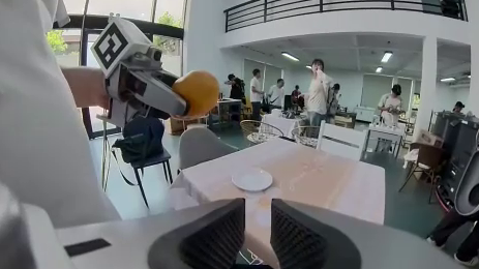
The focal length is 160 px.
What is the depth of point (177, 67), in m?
4.17
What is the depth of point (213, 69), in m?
4.84
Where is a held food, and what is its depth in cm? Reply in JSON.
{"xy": [198, 92], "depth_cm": 20.7}
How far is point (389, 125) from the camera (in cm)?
276.7
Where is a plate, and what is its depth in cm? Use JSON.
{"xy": [252, 179], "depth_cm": 58.5}
